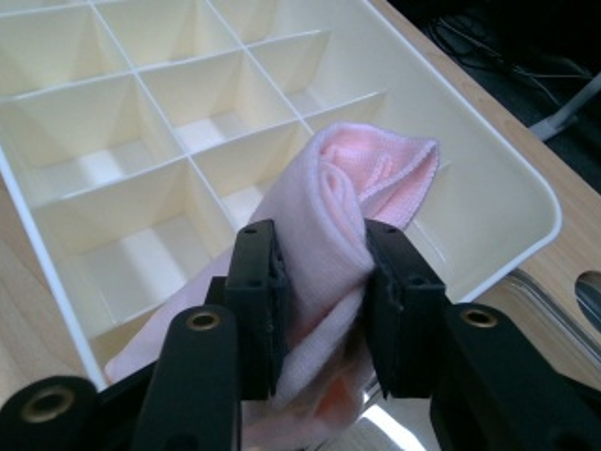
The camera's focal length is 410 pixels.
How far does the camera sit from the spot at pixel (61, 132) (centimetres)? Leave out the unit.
20.0
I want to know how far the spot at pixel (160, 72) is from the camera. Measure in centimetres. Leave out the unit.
20.5
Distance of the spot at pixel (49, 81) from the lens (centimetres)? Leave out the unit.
23.3
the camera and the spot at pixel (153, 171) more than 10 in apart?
No
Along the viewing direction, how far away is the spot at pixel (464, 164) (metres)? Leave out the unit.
0.217
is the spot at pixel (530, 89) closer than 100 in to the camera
Yes
